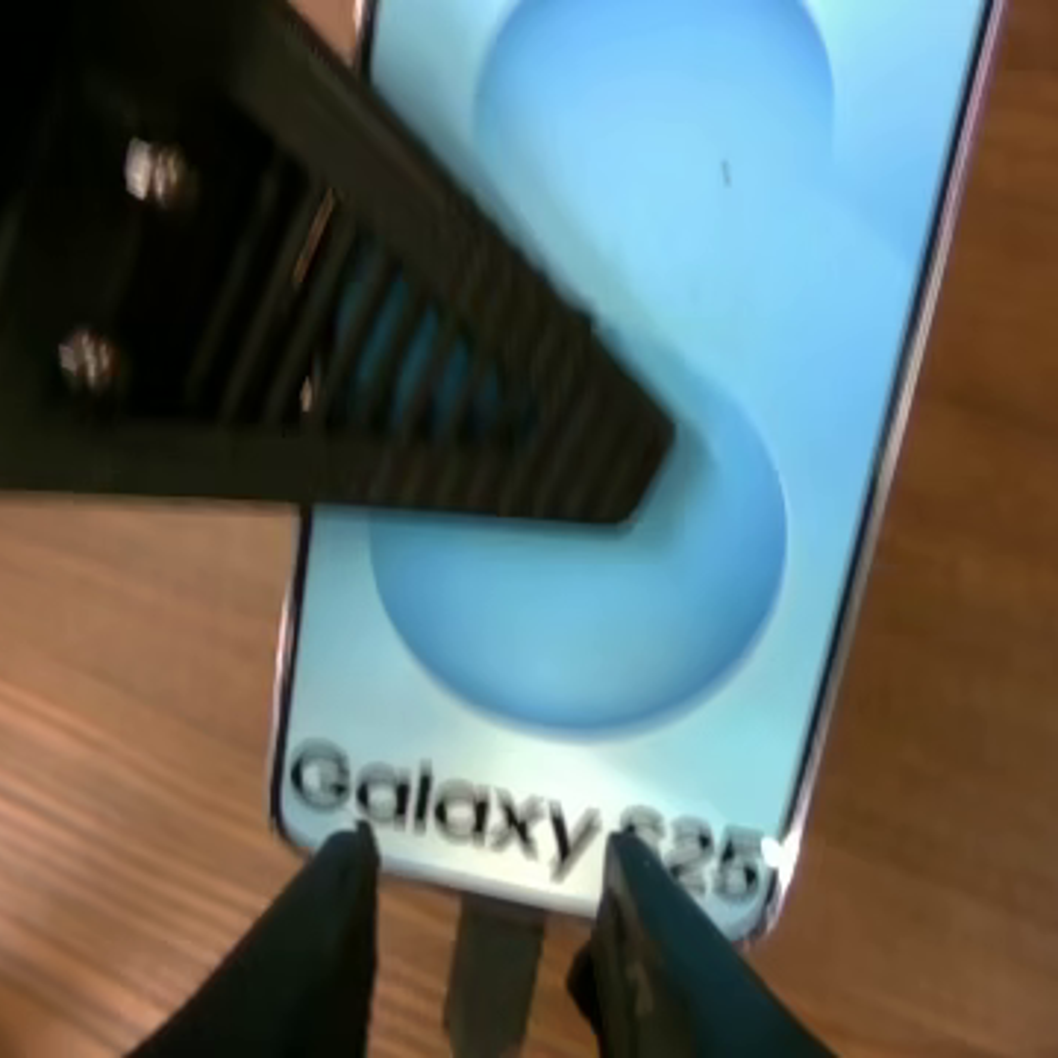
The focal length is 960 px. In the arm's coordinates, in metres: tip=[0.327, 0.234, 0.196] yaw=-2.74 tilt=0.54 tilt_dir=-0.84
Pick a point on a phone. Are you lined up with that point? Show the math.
Phone: at (559, 680)
Where the gripper would land: (533, 809)
Error right in the picture ≈ 0.004 m
Error up in the picture ≈ 0.018 m
Picture right, in the arm's axes = (cos(yaw), sin(yaw)) = (cos(-2.74), sin(-2.74)) = (-0.920, -0.391)
Picture up, in the arm's axes = (-sin(yaw), cos(yaw)) = (0.391, -0.920)
Move = error right × picture right + error up × picture up = 0.004 × (-0.920, -0.391) + 0.018 × (0.391, -0.920) = (0.003, -0.018) m
Goal = tip + move = (0.327, 0.234) + (0.003, -0.018) = (0.330, 0.216) m
Length of the move = √(0.003² + (-0.018)²) = 0.018 m
Lined up (within 0.02 m)? 0.018 < 0.02, so yes
